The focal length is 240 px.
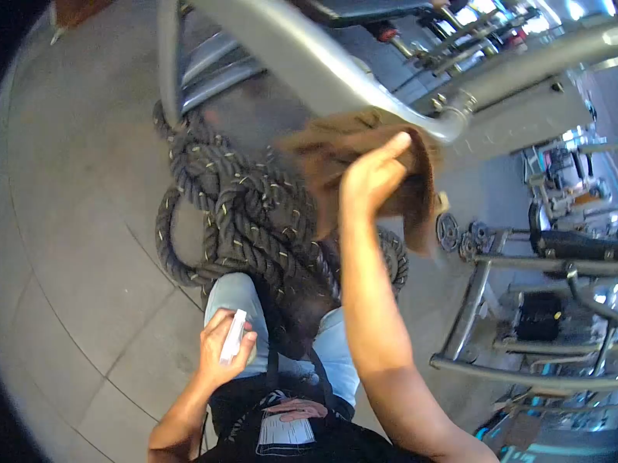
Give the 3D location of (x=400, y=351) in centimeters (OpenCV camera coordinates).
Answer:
(12.0, 16.3, 27.4)

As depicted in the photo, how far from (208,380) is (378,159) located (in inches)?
15.46

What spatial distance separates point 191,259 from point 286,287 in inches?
12.34

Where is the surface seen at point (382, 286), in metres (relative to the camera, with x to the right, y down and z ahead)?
(0.094, 0.072, 0.292)

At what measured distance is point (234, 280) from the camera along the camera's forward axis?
0.647m

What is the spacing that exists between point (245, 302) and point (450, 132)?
602 mm

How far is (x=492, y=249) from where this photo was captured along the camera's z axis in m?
1.305

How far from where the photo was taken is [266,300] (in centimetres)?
71.4

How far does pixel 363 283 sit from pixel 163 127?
2.661 feet

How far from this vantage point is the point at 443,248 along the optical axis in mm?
1156

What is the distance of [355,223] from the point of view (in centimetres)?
28.6

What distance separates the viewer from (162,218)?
2.133 ft

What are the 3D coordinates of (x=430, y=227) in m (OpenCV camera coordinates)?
(0.640, -0.023, 1.145)

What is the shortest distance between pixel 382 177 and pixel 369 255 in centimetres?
9.7

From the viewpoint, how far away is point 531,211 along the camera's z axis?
3.281 ft

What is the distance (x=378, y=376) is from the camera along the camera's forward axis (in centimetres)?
27.3

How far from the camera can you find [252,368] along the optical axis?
0.454 m
